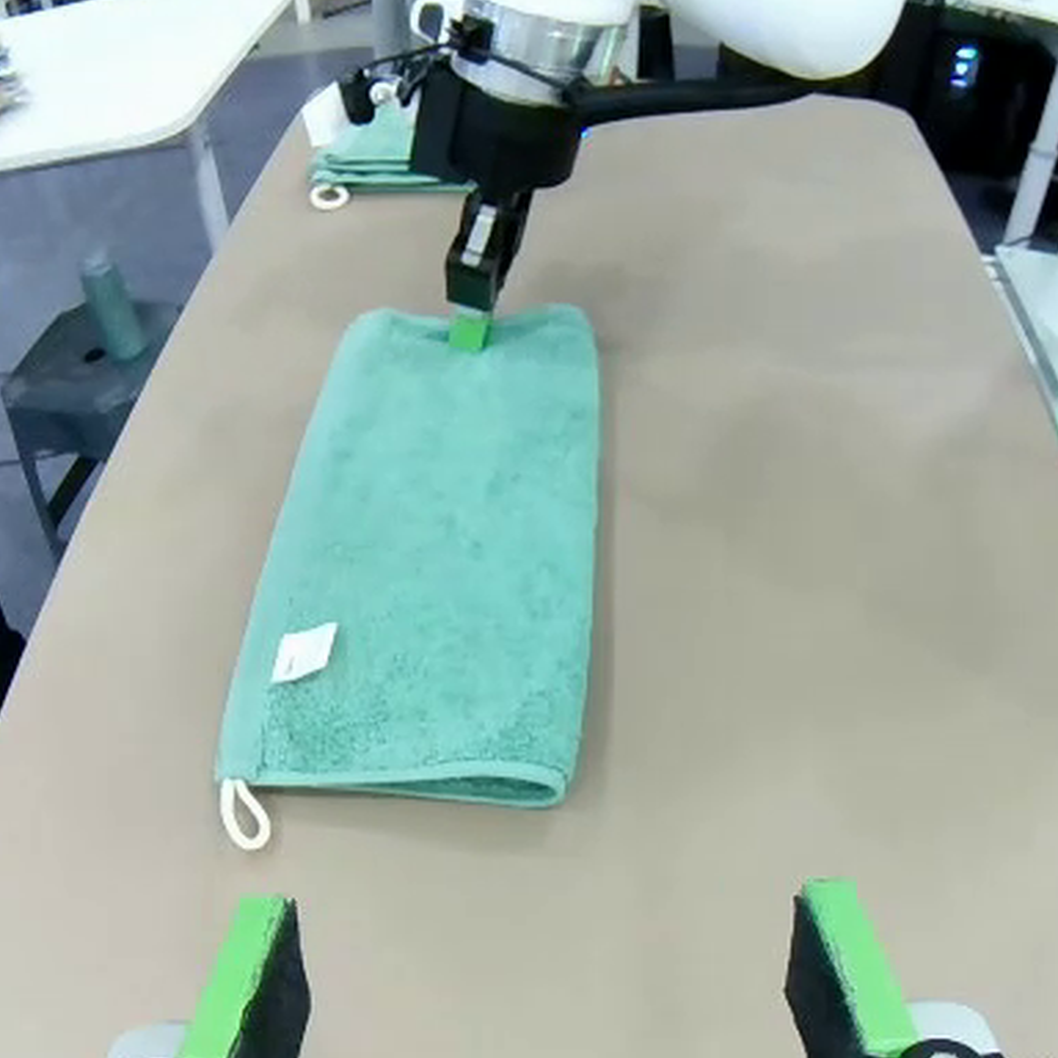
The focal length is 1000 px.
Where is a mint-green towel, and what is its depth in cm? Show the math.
Position in the image: (433, 535)
Opposite edges: (264, 563), (594, 579)
Size in pixels = √((594 − 264)² + (579 − 563)²) = 330 px
Physical size ≈ 17.5 cm
Depth = focal length × physical size ÷ size in pixels = 1000 × 17.5 ÷ 330 = 53.0 cm
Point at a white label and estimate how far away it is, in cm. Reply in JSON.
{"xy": [307, 648], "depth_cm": 48.3}
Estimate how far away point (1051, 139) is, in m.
1.732
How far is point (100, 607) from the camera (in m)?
0.508
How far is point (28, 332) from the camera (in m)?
2.110
